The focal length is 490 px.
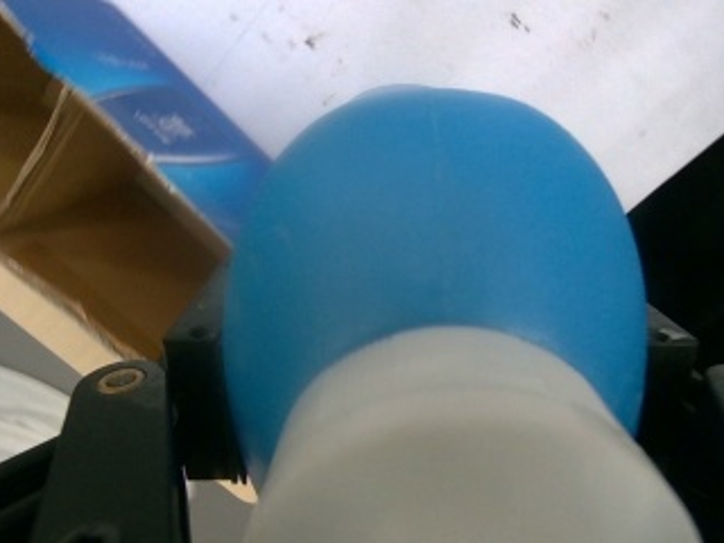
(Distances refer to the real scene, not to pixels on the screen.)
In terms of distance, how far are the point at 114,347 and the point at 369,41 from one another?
264 millimetres

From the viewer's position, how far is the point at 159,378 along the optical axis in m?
0.084

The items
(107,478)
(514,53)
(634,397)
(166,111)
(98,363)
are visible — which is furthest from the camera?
(98,363)

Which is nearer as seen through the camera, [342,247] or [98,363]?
[342,247]

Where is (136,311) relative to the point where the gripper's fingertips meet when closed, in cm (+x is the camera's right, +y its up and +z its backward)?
(-14.5, -1.7, -18.3)

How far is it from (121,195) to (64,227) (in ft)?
0.248

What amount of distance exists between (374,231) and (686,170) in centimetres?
53.6

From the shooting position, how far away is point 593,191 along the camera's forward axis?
0.289 ft

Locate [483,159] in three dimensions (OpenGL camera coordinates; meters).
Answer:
(0.021, 0.019, -0.084)

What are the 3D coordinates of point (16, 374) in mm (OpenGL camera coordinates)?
(-914, -273, -1283)

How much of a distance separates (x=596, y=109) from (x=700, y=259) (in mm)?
247

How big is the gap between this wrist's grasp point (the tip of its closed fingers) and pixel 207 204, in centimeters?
16.1

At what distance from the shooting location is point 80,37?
265 mm

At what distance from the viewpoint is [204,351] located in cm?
9.1

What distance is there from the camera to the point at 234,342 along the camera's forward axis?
0.290 feet

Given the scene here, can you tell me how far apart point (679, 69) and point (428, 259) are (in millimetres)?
367

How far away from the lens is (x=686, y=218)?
1.654 ft

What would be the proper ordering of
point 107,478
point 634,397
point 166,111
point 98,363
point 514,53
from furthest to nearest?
point 98,363 > point 514,53 > point 166,111 > point 634,397 > point 107,478

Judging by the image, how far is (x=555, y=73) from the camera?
1.148 feet

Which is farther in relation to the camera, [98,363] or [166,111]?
[98,363]

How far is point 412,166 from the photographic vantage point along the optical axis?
83mm

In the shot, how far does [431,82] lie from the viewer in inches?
14.09

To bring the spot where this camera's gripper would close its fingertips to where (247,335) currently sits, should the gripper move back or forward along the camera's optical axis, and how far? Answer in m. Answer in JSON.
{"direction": "back", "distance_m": 0.027}

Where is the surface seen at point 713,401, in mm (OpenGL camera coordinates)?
(57, -21, -79)

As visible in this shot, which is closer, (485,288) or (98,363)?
(485,288)

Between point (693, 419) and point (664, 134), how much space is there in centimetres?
34.2

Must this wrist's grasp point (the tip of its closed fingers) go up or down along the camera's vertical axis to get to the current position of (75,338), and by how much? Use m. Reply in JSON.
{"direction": "down", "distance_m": 0.058}
